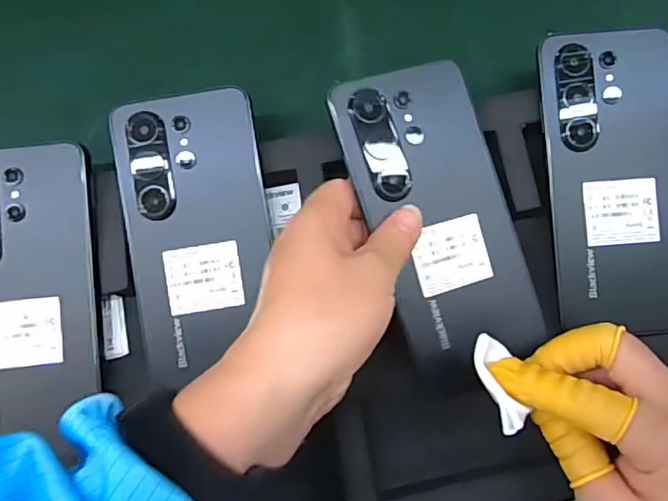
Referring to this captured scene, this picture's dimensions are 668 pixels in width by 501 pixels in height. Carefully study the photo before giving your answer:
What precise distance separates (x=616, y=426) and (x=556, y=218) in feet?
0.405

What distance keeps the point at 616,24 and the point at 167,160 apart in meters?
0.294

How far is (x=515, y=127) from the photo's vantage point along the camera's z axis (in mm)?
310

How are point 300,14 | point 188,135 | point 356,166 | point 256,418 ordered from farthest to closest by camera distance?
1. point 300,14
2. point 188,135
3. point 356,166
4. point 256,418

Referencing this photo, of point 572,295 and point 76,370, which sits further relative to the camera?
point 76,370

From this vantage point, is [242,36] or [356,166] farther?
[242,36]

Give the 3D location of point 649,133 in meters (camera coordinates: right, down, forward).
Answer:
(0.177, -0.066, 0.291)

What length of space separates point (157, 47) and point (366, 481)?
0.305 metres

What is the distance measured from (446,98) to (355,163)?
0.063 metres

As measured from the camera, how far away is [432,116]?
0.971 feet

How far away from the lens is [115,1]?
0.409 metres

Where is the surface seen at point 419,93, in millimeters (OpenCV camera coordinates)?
(47, -85, 295)

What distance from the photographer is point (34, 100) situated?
0.403m

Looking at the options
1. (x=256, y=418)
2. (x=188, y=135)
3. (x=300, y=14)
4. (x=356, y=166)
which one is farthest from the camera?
(x=300, y=14)

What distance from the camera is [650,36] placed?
11.41 inches

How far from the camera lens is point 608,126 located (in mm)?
294

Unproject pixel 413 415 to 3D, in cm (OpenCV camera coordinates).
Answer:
(4.6, 9.1, 31.7)

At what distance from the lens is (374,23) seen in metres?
0.371

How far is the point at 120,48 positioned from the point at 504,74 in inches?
10.17

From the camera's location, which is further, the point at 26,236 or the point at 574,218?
the point at 26,236

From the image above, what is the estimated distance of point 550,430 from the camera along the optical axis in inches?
9.70

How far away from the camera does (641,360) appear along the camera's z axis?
22.6cm
